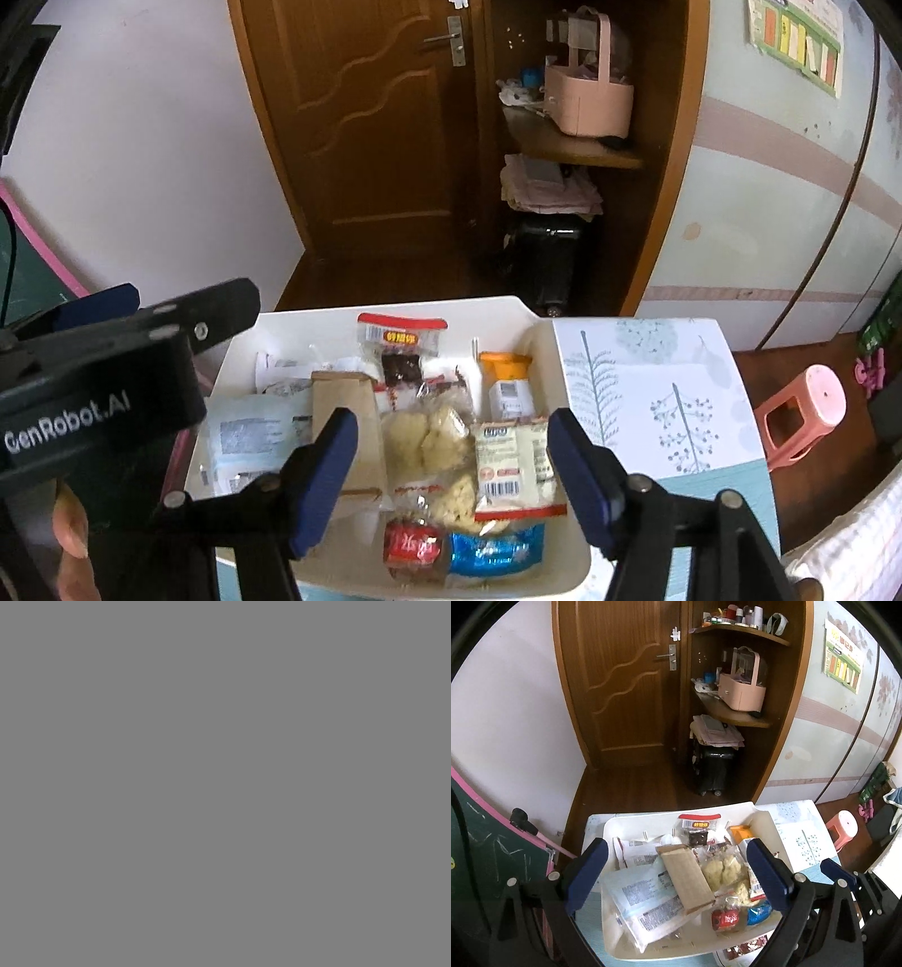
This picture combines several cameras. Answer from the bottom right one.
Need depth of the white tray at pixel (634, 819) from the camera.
It's roughly 31 cm from the lens.
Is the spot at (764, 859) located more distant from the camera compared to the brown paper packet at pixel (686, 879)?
No.
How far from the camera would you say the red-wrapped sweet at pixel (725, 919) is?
The camera is 22 cm from the red-wrapped sweet at pixel (725, 919).
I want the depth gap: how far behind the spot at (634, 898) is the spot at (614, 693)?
83 cm farther.
